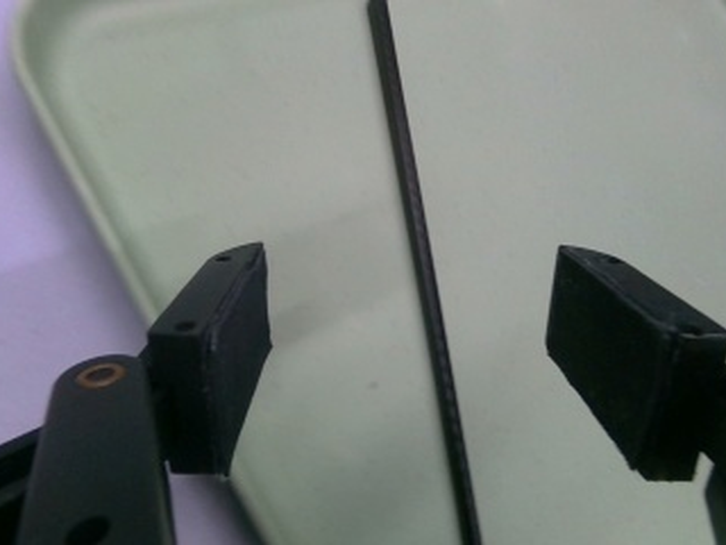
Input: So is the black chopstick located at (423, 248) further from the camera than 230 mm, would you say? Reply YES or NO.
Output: NO
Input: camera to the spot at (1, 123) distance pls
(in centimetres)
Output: Maybe 12.6 cm.
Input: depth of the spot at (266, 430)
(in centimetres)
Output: Close to 12.4 cm.
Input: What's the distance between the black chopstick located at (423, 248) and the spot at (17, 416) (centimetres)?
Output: Around 11.6 cm.
